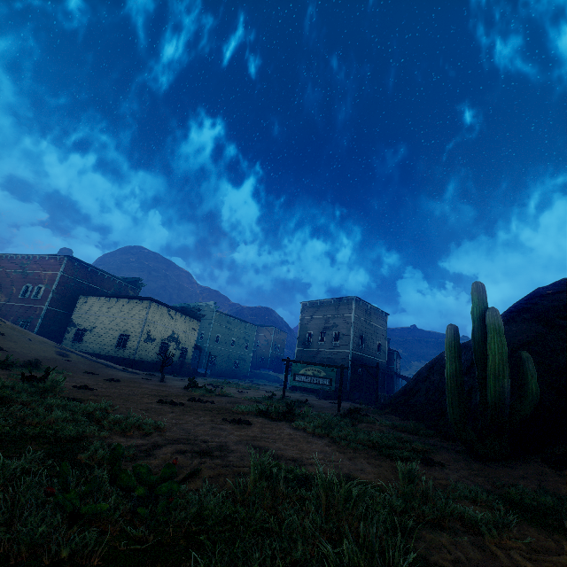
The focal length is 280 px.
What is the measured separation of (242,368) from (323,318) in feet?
93.8

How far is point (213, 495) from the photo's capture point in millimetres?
2646

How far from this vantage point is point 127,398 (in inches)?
322

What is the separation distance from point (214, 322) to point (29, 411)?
159 feet

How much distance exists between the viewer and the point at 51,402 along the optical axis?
211 inches

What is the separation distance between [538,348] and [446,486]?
6.56 m

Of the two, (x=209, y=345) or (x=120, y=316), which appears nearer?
(x=120, y=316)

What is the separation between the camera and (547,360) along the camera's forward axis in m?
7.85

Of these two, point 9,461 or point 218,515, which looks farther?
point 9,461

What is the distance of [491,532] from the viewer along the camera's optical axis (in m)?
2.66

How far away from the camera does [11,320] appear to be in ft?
104

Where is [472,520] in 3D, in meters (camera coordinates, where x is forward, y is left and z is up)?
(2.76, -1.84, -2.31)

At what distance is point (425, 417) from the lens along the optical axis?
35.2 ft

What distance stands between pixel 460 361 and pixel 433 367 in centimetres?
749

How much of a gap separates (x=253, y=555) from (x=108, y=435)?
3.32 metres

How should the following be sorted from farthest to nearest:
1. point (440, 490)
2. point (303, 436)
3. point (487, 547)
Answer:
point (303, 436)
point (440, 490)
point (487, 547)

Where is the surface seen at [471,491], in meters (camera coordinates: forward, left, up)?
(3.76, -2.49, -2.75)

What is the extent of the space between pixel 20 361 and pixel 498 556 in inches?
606

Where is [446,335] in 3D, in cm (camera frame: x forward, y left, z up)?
(724, -417, -132)

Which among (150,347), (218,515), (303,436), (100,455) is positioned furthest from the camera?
(150,347)

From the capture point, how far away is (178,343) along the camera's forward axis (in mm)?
34938

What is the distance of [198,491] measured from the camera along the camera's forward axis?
2.61 metres

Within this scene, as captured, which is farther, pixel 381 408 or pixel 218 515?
pixel 381 408
